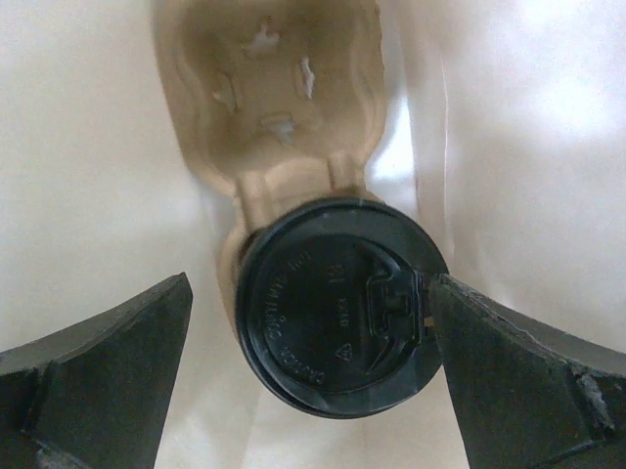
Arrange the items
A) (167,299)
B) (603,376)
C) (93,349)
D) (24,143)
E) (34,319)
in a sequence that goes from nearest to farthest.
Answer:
(603,376), (93,349), (167,299), (24,143), (34,319)

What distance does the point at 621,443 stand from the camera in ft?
0.19

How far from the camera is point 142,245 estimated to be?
24.9cm

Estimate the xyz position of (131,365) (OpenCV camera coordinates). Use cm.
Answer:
(-4.4, 3.2, 10.1)

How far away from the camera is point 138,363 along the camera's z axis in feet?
0.34

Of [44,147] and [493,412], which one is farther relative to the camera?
[44,147]

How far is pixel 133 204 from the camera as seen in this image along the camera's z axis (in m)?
0.24

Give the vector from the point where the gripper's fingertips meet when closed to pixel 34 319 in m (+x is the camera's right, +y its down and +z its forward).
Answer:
(-0.161, 0.032, 0.095)

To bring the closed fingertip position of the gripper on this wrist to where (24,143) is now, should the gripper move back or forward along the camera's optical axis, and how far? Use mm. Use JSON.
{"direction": "forward", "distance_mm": 70}

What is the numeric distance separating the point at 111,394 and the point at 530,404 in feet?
0.28

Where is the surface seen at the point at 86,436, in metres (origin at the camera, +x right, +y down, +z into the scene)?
(-0.044, 0.039, 0.081)

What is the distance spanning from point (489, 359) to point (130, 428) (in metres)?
0.09

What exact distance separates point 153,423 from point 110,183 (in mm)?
159

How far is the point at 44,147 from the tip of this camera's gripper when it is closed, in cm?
17.0

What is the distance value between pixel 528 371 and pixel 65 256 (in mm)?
242

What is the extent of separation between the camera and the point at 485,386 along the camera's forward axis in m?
0.10

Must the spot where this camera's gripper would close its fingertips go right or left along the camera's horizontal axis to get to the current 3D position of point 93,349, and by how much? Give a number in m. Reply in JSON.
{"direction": "left", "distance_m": 0.043}

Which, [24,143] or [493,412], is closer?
[493,412]

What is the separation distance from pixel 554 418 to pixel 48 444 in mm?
87

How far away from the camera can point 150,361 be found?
113 millimetres

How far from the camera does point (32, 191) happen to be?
227 millimetres

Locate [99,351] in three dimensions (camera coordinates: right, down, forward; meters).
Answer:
(-0.044, 0.024, 0.086)

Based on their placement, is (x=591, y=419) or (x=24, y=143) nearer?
(x=591, y=419)

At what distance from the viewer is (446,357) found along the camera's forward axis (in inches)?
5.22

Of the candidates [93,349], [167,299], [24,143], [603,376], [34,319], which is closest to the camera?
[603,376]

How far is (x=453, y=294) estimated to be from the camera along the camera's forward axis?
0.410 feet

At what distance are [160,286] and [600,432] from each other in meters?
0.11
